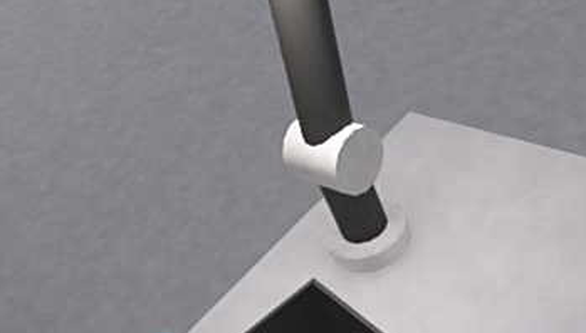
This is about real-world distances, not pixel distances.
the spot at pixel column 334, row 276 / the spot at pixel column 392, row 237 distance	97 millimeters
depth of the spot at pixel column 429, row 224	1194 millimeters
camera range to the spot at pixel column 282, row 224	2776 millimeters
the spot at pixel column 524, row 180 depth estimate	1192 millimeters
the spot at pixel column 334, row 276-the spot at pixel column 319, row 306 closer to camera	the spot at pixel column 319, row 306
true distance the spot at pixel column 323, row 143 to the spot at pixel column 429, row 224	219 millimeters
distance between the spot at pixel column 282, row 224 and the spot at pixel column 524, row 180	1628 millimeters
